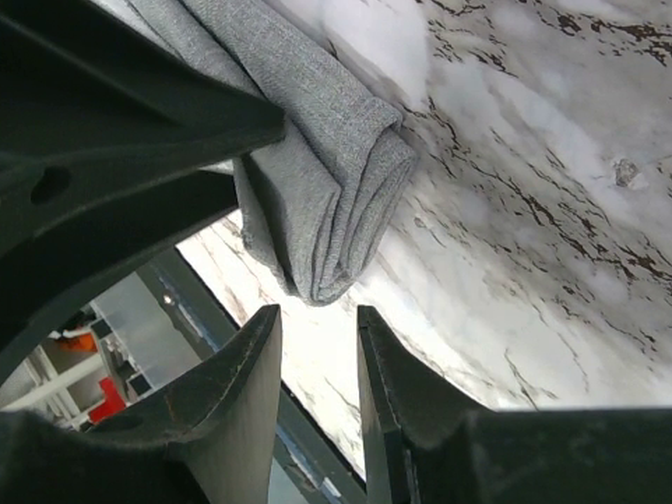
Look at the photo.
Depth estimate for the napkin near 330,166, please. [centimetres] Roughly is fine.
16 cm.
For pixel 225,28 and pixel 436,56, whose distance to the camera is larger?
Pixel 225,28.
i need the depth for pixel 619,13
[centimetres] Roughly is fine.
10 cm.
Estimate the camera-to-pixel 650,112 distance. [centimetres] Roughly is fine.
11 cm.
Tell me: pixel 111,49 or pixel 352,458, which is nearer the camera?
Pixel 111,49.
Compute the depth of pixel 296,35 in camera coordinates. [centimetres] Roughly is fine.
17 cm.
